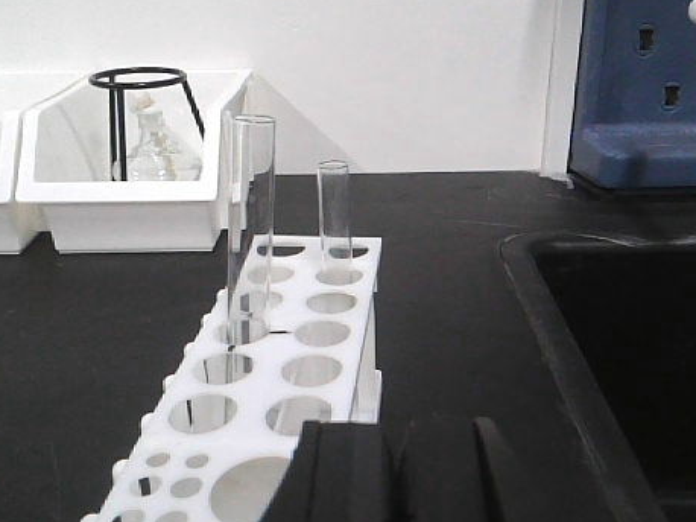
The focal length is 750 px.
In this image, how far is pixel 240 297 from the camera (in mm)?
322

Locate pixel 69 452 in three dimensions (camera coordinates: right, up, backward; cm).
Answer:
(-14.5, -10.0, -40.3)

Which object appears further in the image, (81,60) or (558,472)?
(81,60)

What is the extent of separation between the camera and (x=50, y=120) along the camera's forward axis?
65.4 cm

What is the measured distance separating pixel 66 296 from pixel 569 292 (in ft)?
1.326

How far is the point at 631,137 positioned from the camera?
0.747m

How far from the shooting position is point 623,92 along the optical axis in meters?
0.761

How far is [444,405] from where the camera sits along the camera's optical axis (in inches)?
16.95

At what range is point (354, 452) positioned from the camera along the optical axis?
0.103 m

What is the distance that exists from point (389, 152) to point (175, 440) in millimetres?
607

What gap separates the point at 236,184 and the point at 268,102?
531mm

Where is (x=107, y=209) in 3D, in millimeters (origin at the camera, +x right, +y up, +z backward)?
(-193, 41, -622)

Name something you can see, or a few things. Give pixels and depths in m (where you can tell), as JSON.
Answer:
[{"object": "tall clear test tube", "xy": [249, 224]}, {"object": "black sink", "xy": [667, 375], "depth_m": 0.674}, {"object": "shorter tube", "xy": [333, 215], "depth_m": 0.360}]

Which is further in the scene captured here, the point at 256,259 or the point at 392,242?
the point at 392,242

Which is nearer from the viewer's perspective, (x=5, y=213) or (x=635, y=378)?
(x=5, y=213)

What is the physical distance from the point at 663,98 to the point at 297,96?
0.379 metres

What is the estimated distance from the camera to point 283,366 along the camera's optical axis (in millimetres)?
292

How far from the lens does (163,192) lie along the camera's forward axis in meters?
0.603
